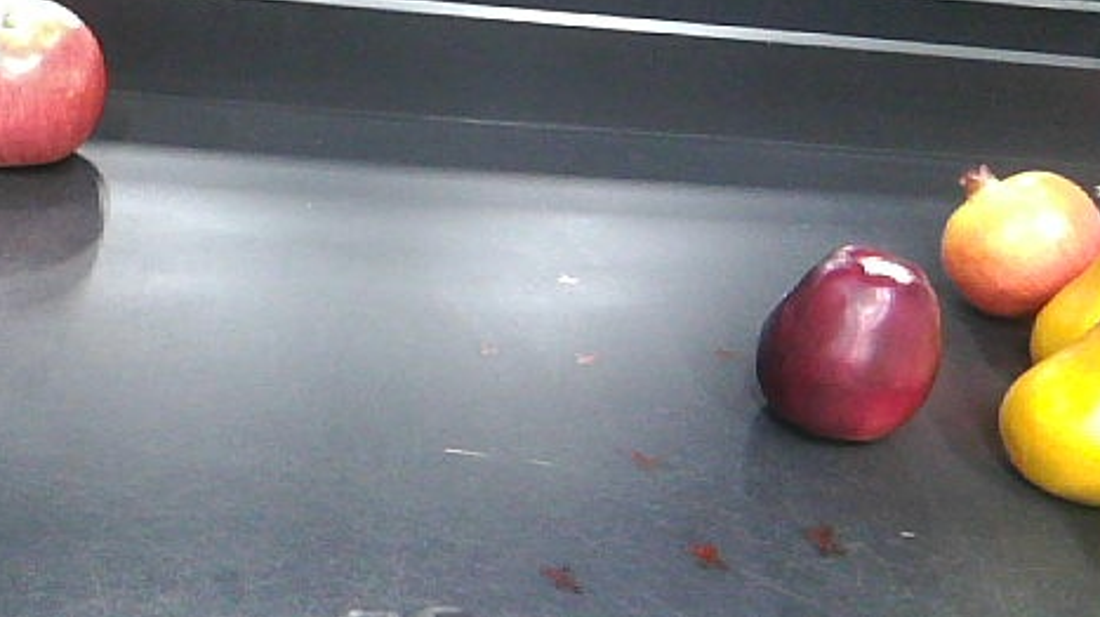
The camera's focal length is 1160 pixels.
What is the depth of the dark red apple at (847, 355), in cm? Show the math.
Physical size ≈ 8.5 cm
Edges: (821, 434), (882, 253)
Size in pixels = √((882 − 821)² + (434 − 253)²) = 191 px
Distance from the camera = focal length × physical size / size in pixels = 1160 × 8.5 / 191 = 51.6 cm
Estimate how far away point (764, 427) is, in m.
0.555
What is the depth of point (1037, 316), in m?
0.607
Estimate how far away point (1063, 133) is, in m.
0.850
